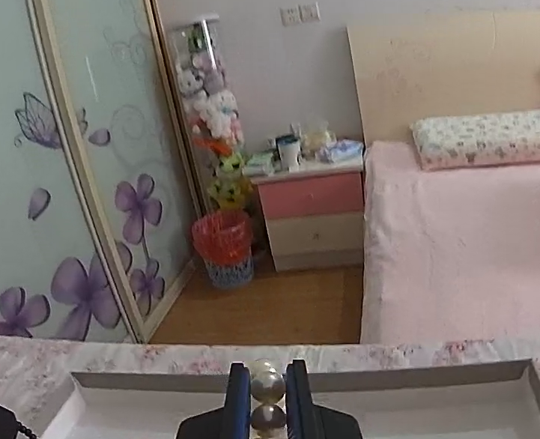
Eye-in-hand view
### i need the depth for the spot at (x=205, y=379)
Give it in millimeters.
Looks like 294 millimeters.

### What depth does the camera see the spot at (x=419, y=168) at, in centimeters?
Depth: 166.3 centimeters.

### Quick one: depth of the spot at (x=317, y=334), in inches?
62.4 inches, roughly.

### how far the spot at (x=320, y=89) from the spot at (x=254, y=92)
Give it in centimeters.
Roughly 31.5 centimeters.

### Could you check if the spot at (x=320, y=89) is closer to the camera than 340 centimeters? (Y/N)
Y

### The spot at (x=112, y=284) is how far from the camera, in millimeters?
Its depth is about 1631 millimeters.

